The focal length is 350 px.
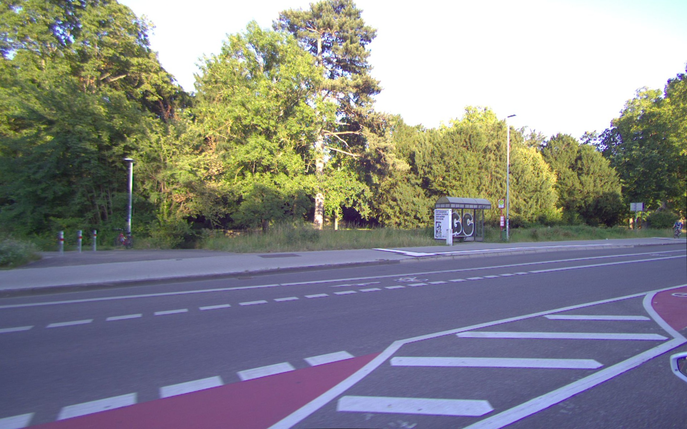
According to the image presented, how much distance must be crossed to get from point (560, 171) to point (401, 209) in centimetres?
2721

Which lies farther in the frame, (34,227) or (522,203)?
(522,203)

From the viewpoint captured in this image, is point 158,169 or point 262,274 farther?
point 158,169

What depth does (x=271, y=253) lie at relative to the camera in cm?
1427

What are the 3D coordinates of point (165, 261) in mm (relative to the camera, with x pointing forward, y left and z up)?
(11664, 5971, -1408)

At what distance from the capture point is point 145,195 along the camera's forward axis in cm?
2311

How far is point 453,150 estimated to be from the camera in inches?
1960

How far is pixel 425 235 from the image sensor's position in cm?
2188

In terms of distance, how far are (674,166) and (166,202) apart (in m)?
94.7

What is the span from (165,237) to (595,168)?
60.5 metres

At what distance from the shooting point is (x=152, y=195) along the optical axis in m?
20.5

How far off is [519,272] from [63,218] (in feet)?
71.1

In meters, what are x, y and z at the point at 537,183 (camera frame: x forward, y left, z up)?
(51.22, -27.84, 4.67)

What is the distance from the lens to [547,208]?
50.3 metres

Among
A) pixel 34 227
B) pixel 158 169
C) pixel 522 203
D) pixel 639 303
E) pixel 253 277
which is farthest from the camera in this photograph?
pixel 522 203

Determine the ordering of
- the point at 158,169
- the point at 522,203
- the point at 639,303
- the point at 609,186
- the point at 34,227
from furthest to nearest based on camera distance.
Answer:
the point at 609,186, the point at 522,203, the point at 34,227, the point at 158,169, the point at 639,303

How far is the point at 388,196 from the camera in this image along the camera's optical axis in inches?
2263

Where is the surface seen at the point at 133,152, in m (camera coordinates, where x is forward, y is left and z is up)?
(20.82, 12.56, 3.66)

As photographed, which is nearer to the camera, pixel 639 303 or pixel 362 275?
pixel 639 303

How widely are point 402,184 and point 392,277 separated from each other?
47212 millimetres

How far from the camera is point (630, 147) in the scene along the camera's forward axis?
61.7m

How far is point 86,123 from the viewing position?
18.3 metres

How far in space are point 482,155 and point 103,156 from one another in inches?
1978
